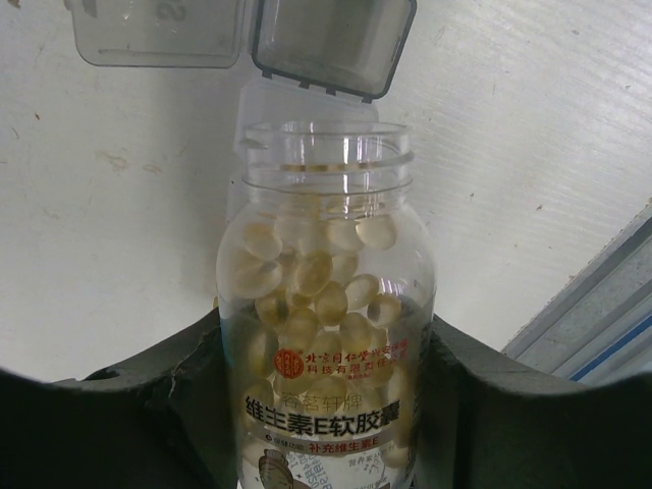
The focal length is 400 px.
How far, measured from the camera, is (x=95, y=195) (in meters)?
0.157

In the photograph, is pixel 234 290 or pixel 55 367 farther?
pixel 55 367

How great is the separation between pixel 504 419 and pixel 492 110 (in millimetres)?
111

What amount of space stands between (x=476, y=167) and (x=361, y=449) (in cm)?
10.8

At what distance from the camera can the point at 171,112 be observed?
0.135 m

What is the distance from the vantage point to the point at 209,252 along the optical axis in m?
0.175

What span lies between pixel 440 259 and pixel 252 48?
11.2cm

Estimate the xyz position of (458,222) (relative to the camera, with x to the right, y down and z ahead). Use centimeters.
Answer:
(5.4, -1.1, 16.3)

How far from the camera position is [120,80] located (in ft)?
0.423

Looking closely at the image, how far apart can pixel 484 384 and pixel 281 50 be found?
0.306ft

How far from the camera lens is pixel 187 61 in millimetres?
126

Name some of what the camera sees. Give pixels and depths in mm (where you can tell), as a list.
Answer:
- clear bottle [326, 254]
- pill box [306, 99]: 131 mm
- pills [311, 290]: 75 mm

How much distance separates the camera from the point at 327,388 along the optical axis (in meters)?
0.078

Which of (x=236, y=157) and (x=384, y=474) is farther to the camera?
(x=236, y=157)

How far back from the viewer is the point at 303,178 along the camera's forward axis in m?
0.073

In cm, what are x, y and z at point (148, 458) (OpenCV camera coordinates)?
(-2.9, 3.4, 6.5)

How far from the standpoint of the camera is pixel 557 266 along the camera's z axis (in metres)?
0.178

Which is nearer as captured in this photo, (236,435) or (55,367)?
(236,435)
